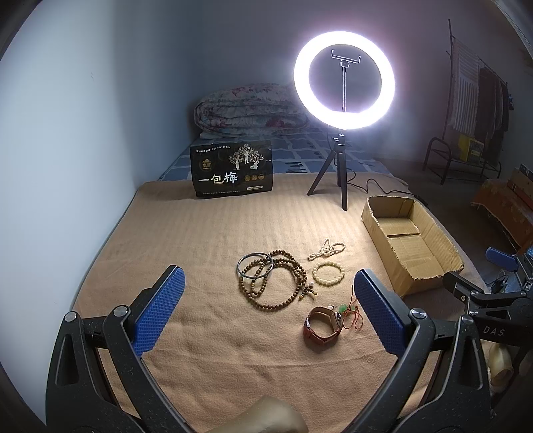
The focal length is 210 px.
So how long's the black package seen at (223, 169), in mm? Return JSON.
Answer: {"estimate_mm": 238}
is the black package seen at (223, 169) over 190 millimetres wide
Return JSON.
Answer: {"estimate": false}
Measure the wristwatch seen at (335, 317) to the black package seen at (223, 169), straight line. (Unit: mm) Return JSON.
Answer: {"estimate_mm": 473}
